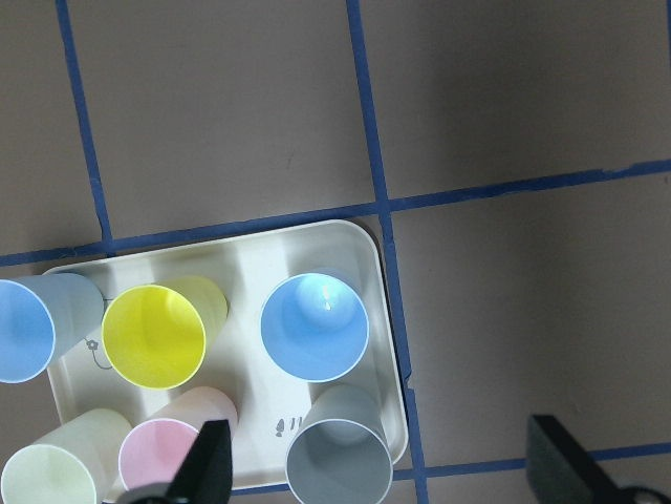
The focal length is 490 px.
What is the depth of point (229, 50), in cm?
39.2
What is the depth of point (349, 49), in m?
0.386
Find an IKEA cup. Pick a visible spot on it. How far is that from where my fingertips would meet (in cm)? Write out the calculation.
Where the fingertips would meet: pixel (376, 428), depth ~ 16.0 cm
IKEA cup: pixel (159, 326), depth ~ 39.8 cm
Ahead = object depth - fingertip depth = 39.8 - 16.0 = 23.8 cm
Right of the fingertips ~ -15.9 cm
Down from the fingertips ~ 0.1 cm
Straight-line distance = sqrt(ahead**2 + right**2 + down**2) = sqrt(23.8**2 + (-15.9)**2 + 0.1**2) = 28.6 cm
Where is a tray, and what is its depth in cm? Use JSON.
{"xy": [247, 265], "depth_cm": 41.5}
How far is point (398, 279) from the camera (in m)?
0.410
